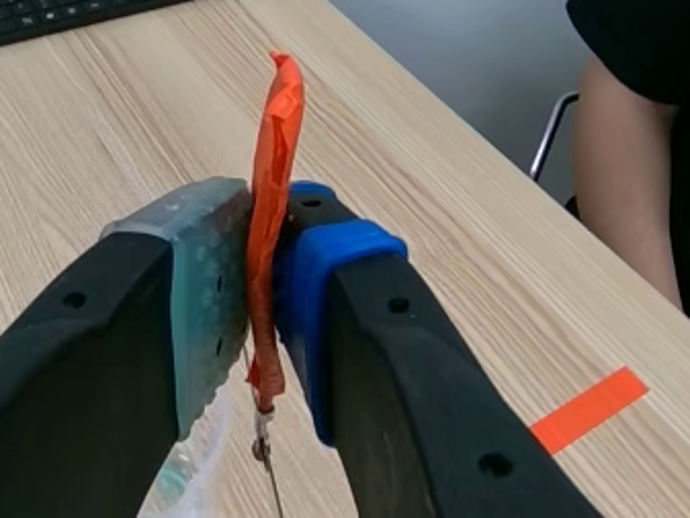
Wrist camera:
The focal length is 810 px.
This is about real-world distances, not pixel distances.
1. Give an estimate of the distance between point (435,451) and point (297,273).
Just about 4.5cm.
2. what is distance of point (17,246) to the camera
I'd say 52.3cm.
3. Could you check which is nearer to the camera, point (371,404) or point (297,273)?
The nearer one is point (371,404).
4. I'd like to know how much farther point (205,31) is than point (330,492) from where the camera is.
Roughly 26.2cm.
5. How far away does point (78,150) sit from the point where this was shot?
Estimated at 58.6cm.
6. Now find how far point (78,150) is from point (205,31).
Best guess: 17.8cm.
